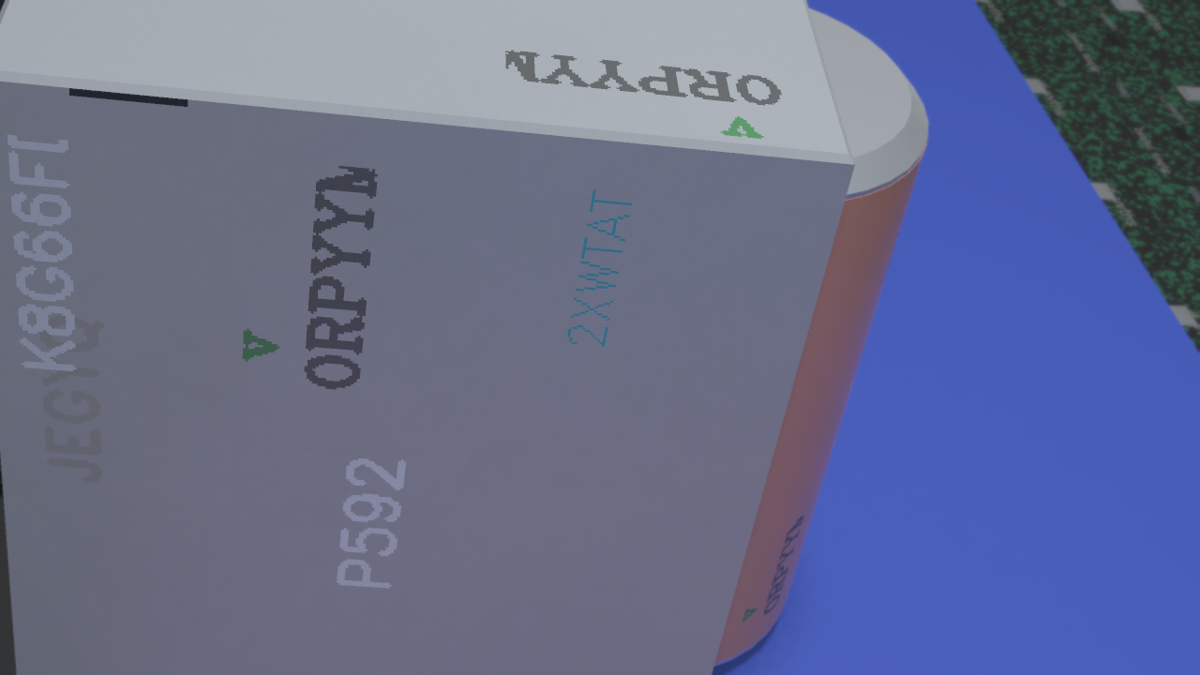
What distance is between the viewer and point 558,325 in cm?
21.3

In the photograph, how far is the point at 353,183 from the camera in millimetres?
199

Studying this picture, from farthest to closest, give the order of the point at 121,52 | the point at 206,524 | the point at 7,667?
the point at 7,667
the point at 206,524
the point at 121,52

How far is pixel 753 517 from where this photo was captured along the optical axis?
234mm

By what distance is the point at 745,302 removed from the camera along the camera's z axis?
212 millimetres

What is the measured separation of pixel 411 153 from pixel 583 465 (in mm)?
50

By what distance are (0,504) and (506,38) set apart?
0.206 meters

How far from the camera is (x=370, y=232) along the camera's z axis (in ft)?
0.666

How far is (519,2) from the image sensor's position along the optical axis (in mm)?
217

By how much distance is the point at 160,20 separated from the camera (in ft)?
0.660

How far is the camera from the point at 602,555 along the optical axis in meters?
0.237

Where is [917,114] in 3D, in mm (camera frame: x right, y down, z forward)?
(54, -38, 310)

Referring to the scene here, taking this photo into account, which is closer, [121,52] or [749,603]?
[121,52]

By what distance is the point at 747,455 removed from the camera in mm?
227

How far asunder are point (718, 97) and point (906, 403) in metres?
0.248

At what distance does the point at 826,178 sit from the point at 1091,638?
8.66 inches

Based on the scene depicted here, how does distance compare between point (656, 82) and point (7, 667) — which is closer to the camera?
point (656, 82)

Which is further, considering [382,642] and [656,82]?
[382,642]

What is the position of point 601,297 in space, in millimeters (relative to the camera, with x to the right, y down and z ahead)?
(0, -5, 211)

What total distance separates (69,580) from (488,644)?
56 millimetres

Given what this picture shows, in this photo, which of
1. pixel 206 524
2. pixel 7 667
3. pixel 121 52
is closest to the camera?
pixel 121 52

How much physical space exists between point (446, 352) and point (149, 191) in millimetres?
39

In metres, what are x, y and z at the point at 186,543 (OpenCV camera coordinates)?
(-0.053, 0.026, 0.232)
